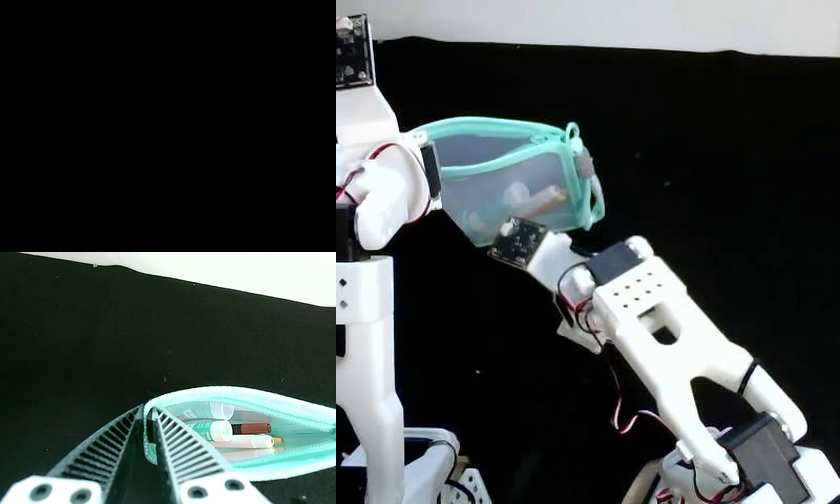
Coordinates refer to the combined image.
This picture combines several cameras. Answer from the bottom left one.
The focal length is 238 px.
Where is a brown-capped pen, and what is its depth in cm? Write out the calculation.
Position in the image: (252, 428)
Endpoints: (233, 429), (270, 428)
Size in pixels = √((270 - 233)² + (429 - 428)²) = 37 px
True size ≈ 2.6 cm
Depth = focal length × true size / size in pixels = 238 × 2.6 / 37 = 16.7 cm
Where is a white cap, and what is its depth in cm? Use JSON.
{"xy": [222, 431], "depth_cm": 16.7}
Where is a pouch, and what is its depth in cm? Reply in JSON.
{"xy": [294, 404], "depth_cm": 14.6}
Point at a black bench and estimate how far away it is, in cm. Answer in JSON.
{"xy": [105, 331], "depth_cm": 26.8}
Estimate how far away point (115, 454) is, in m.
0.10
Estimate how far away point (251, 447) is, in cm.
16.6
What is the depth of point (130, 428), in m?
0.12
